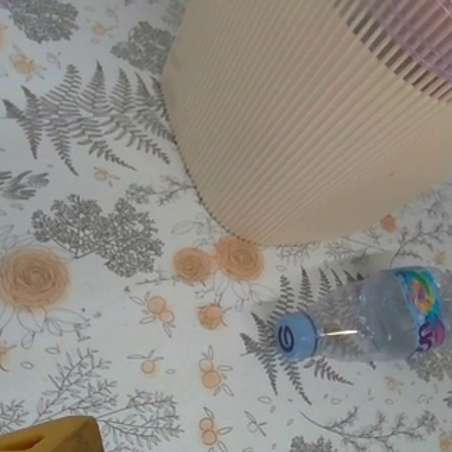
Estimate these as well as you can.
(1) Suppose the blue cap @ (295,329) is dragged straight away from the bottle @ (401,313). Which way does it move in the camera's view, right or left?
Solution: left
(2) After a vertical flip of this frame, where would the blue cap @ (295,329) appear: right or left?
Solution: right
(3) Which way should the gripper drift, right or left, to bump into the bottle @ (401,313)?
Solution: right
